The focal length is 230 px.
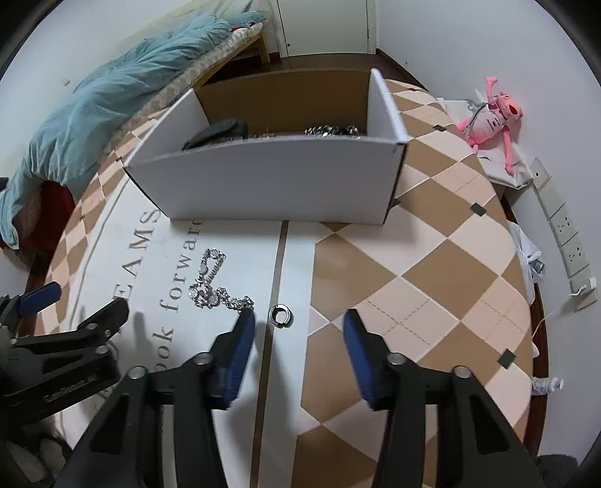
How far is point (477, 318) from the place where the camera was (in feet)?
0.372

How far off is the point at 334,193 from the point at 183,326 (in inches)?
5.12

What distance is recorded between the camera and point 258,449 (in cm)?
9.7

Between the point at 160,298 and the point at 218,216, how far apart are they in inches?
3.04

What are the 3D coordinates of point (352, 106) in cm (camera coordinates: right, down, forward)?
(5.0, -13.8, 17.9)

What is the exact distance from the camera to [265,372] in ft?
0.393

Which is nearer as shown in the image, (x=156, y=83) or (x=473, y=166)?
(x=473, y=166)

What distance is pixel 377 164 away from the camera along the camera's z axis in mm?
106

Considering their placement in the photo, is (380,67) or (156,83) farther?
(380,67)

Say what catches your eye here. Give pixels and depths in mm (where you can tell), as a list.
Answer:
- silver chain (213, 296)
- small ring (281, 314)
- box (271, 180): 128 mm

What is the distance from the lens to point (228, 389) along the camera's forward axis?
0.066 meters

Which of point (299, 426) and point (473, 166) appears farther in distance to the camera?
point (473, 166)

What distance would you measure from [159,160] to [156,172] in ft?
0.048

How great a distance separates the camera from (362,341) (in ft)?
0.283

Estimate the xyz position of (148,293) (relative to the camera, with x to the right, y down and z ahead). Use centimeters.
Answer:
(-11.8, 3.0, 15.2)

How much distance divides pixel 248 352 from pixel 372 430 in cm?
8.2

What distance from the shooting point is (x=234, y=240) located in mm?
163

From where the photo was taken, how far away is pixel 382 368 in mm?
71
